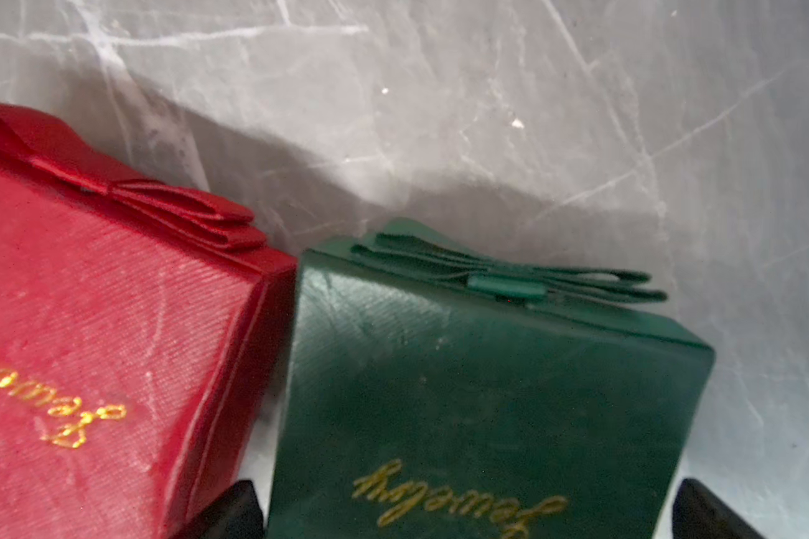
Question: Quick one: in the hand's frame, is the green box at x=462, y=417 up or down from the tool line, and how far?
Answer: up: 2.5 centimetres

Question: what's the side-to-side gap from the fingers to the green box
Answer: left: 0.1 centimetres

